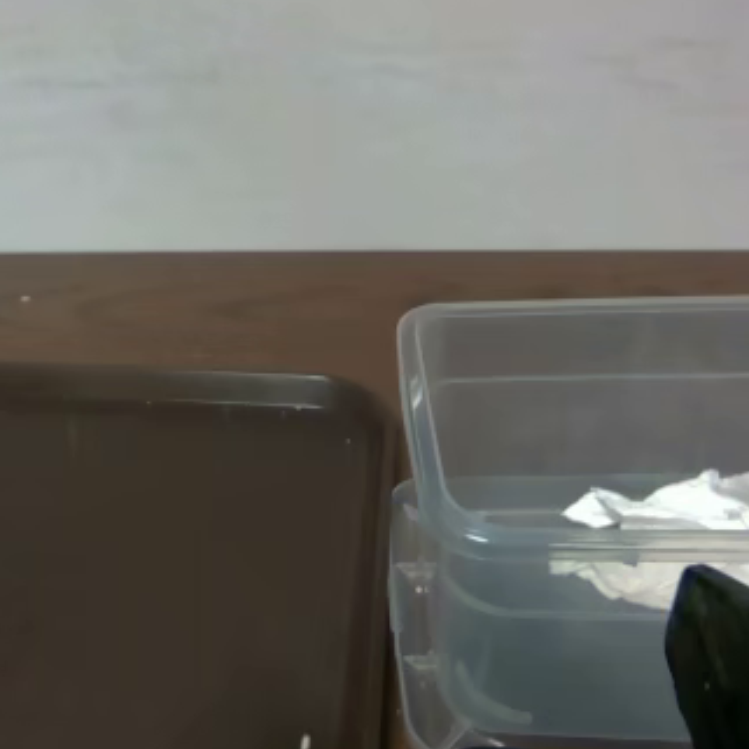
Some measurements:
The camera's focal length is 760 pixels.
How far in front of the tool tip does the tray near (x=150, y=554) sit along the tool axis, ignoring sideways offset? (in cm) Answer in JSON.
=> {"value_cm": 19.5}
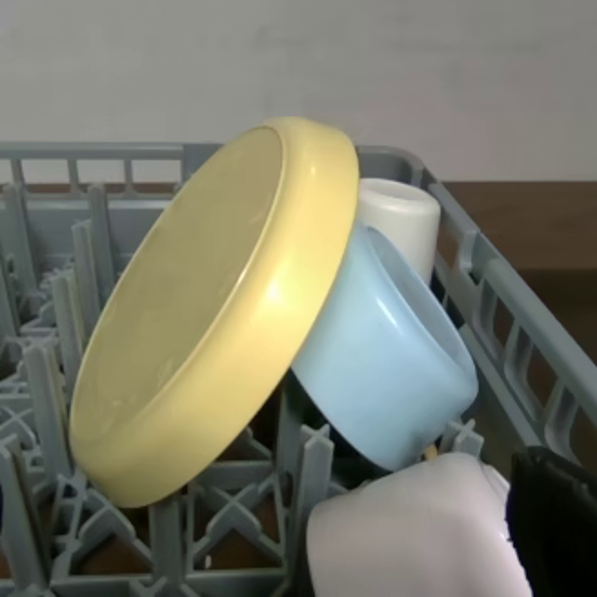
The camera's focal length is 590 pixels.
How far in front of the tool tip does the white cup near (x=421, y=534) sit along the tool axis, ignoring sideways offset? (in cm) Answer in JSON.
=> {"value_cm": 3.8}
